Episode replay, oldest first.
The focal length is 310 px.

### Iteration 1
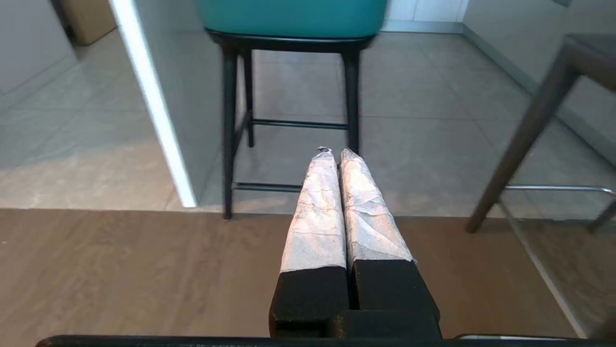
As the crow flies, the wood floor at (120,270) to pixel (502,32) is 2.241 m.
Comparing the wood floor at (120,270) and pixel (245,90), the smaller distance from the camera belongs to the wood floor at (120,270).

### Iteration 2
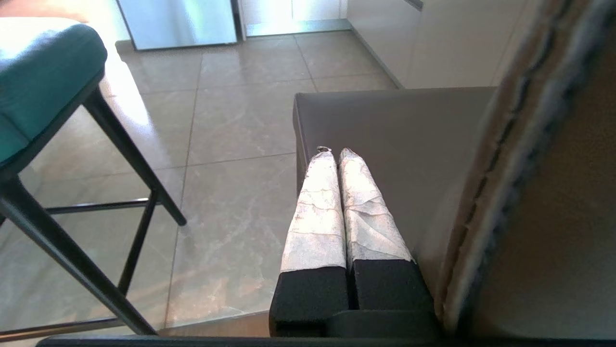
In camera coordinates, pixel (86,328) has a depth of 0.660 m.
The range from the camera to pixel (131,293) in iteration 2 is 0.849 m.
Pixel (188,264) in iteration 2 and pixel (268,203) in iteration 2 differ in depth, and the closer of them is pixel (188,264) in iteration 2.
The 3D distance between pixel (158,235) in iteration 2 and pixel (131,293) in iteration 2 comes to 0.191 m.
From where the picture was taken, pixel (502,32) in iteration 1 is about 1.844 m away.
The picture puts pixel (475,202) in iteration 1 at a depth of 1.070 m.
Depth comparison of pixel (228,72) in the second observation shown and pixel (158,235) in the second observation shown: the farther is pixel (228,72) in the second observation shown.
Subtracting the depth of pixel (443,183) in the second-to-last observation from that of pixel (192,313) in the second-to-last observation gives -0.371 m.
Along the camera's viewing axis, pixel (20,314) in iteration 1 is 0.756 m out.
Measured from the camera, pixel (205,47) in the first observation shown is 1.037 m away.
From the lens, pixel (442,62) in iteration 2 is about 1.104 m away.
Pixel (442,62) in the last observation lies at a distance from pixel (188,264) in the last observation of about 1.078 m.
